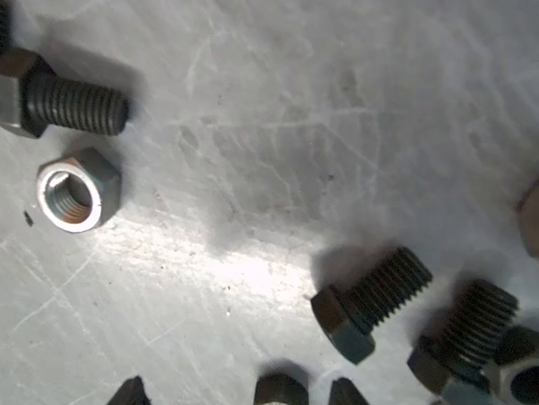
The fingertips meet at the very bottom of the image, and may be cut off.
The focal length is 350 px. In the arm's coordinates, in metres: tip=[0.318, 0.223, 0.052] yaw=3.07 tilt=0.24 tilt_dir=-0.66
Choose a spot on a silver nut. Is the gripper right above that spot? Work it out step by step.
Silver nut: pixel (78, 190)
Going straight down, the gripper lands at: (254, 307)
Error right in the picture ≈ -0.059 m
Error up in the picture ≈ 0.042 m
Picture right, in the arm's axes = (cos(yaw), sin(yaw)) = (cos(3.07), sin(3.07)) = (-0.997, 0.072)
Picture up, in the arm's axes = (-sin(yaw), cos(yaw)) = (-0.072, -0.997)
Move = error right * picture right + error up * picture up = -0.059 * (-0.997, 0.072) + 0.042 * (-0.072, -0.997) = (0.056, -0.046) m
Target = tip + move = (0.318, 0.223) + (0.056, -0.046) = (0.374, 0.177) m
Distance to move = sqrt(0.056^2 + (-0.046)^2) = 0.072 m
Lined up (within 0.02 m)? 0.072 >= 0.02, so no
